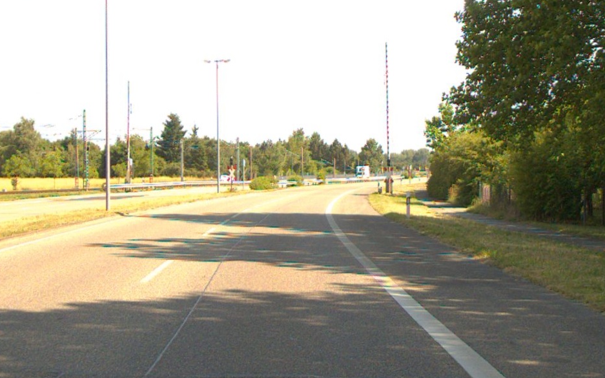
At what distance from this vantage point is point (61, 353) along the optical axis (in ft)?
29.4

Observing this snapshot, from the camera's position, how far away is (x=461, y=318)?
11482 millimetres

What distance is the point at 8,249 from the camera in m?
20.9

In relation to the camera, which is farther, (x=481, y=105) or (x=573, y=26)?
(x=481, y=105)

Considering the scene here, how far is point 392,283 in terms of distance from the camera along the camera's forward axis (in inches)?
598

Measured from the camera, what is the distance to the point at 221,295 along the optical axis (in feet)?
43.9

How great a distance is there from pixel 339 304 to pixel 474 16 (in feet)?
75.9

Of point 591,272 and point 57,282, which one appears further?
point 591,272

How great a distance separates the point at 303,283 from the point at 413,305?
2.81 m

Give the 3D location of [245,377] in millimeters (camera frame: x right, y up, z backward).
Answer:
(-438, -1373, -8003)

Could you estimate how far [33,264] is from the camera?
17954 millimetres

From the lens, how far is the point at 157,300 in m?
12.7

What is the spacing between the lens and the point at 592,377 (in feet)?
26.6

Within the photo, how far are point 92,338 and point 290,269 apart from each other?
308 inches

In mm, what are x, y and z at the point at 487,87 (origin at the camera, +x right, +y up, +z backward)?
(6147, 3214, -34646)

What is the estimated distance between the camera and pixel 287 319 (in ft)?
36.6

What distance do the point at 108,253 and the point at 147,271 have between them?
385 centimetres

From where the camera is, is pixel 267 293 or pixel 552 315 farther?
pixel 267 293

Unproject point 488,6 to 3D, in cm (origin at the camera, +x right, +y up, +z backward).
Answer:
(611, 573, -3427)

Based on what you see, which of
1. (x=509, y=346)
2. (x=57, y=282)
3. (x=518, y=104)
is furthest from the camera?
(x=518, y=104)

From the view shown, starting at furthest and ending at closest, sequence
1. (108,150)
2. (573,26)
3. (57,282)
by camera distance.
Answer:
(108,150)
(573,26)
(57,282)

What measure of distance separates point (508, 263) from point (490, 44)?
1619 centimetres

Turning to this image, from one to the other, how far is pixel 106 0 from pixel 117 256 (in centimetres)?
2762
